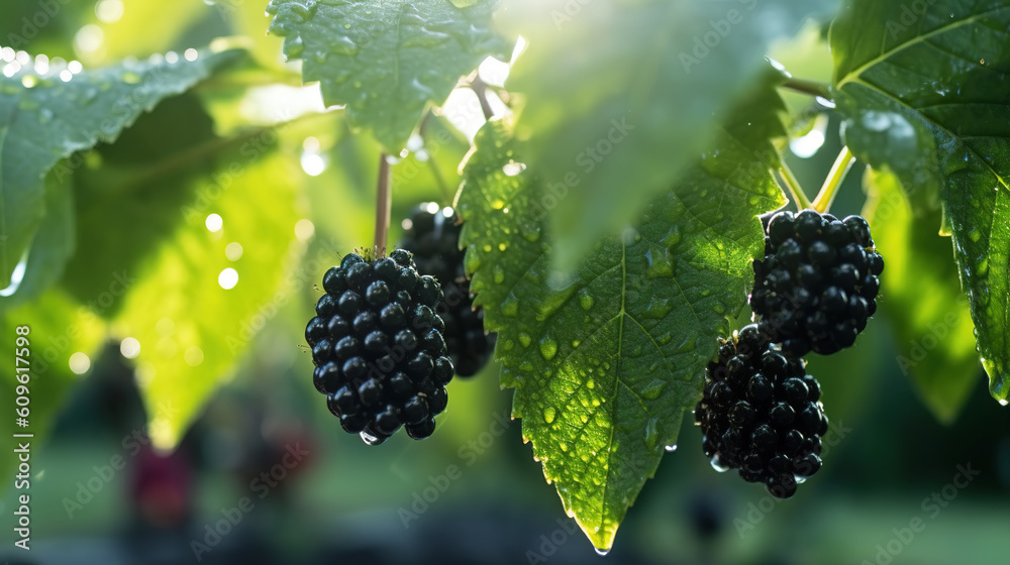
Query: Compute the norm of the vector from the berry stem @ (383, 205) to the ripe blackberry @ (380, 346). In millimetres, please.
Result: 27
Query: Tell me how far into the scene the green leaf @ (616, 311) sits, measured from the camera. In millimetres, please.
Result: 132
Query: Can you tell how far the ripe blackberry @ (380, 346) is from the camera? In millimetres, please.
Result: 150
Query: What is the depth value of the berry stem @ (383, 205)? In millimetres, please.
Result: 166
